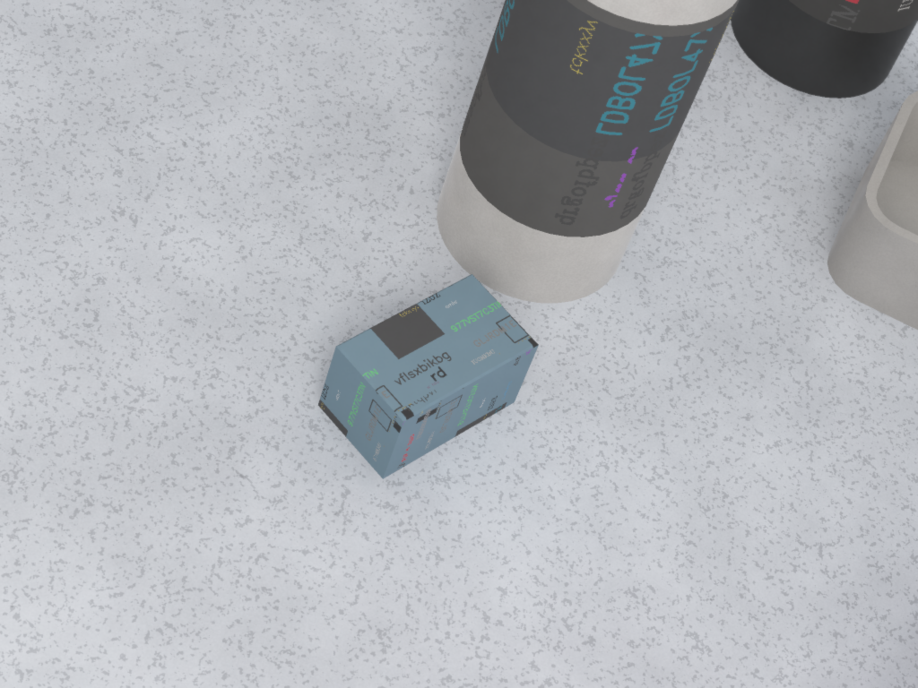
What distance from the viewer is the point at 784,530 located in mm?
791

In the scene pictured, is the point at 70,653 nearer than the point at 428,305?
Yes

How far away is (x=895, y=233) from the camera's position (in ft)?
2.75

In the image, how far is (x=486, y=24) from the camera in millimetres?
918

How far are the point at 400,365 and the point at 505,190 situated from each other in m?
0.09

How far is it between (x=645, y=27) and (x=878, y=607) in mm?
228

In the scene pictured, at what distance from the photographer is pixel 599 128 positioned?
75.4 centimetres

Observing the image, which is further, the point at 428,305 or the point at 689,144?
the point at 689,144

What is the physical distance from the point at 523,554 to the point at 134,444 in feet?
0.46

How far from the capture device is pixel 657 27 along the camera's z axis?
0.72 metres

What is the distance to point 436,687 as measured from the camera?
2.356 feet

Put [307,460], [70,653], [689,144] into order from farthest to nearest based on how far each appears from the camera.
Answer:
[689,144]
[307,460]
[70,653]

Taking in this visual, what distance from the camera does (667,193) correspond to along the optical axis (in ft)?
2.89

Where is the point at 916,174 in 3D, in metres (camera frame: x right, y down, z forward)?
(0.194, -0.072, 0.919)

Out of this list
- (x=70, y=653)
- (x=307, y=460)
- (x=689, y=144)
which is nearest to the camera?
(x=70, y=653)

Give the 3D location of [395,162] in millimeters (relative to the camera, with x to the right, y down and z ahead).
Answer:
(-25, -72, 858)

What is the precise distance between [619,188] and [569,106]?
1.87 inches

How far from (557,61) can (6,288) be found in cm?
21.4

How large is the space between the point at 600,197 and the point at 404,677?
0.623 ft

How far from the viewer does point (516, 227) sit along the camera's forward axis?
80.1 cm

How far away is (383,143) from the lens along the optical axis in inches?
33.96

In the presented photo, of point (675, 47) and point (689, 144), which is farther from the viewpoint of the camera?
point (689, 144)

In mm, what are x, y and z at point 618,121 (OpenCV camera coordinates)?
(55, -77, 752)
